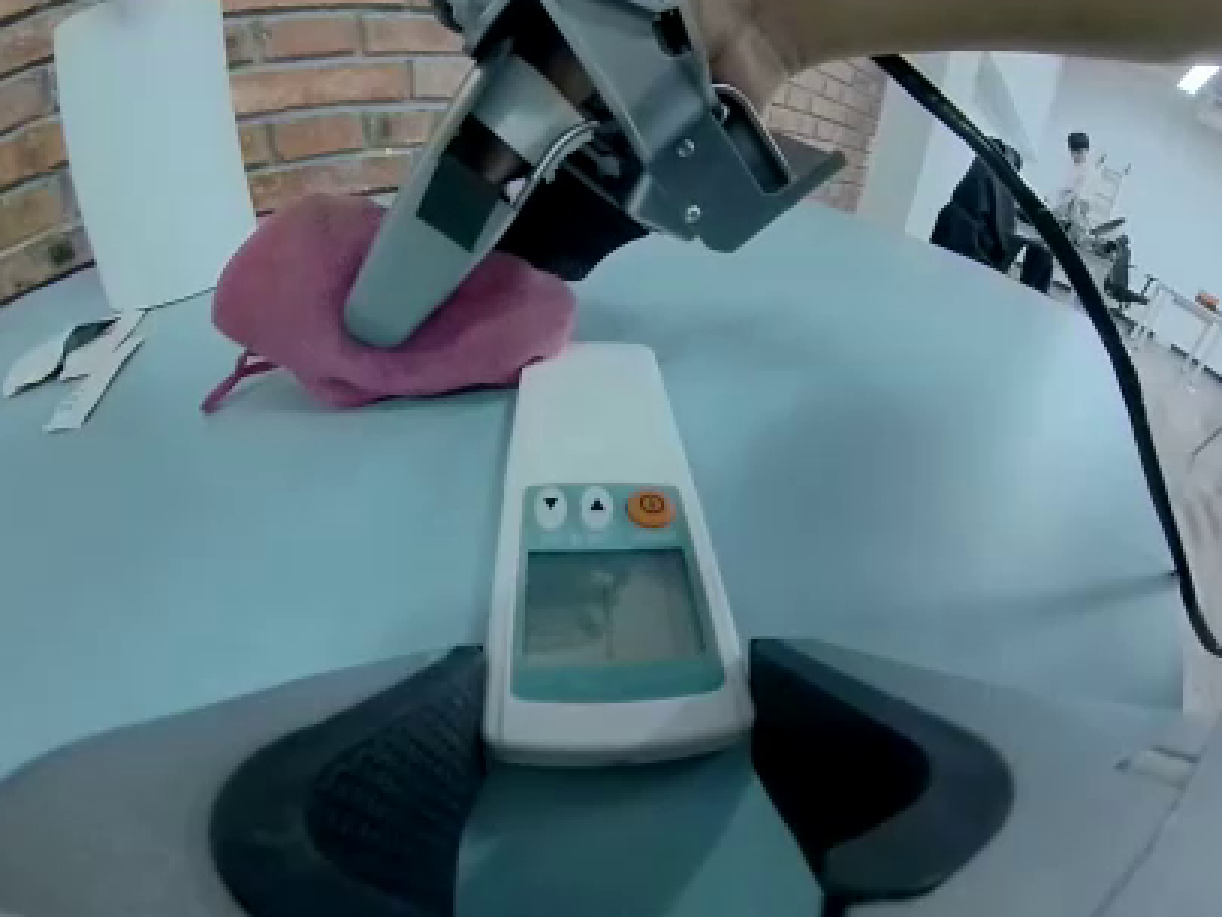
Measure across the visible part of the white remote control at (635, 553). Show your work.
Actual span ≈ 5.0 cm
Edge pixels: (496, 553), (713, 553)
Span in pixels = 713 - 496 = 217 px
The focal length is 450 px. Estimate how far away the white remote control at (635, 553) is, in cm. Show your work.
Distance from the camera = focal length × actual span / span in pixels = 450 × 5.0 / 217 = 10.4 cm
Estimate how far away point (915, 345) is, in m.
0.255
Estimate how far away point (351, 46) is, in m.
0.401
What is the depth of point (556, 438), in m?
0.123
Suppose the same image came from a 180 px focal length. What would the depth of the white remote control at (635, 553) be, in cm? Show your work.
Distance from the camera = focal length × actual span / span in pixels = 180 × 5.0 / 217 = 4.1 cm
